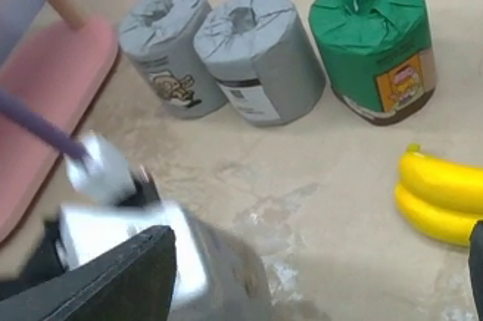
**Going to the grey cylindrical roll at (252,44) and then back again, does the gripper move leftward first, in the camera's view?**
yes

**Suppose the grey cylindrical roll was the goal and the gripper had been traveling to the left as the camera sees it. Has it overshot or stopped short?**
stopped short

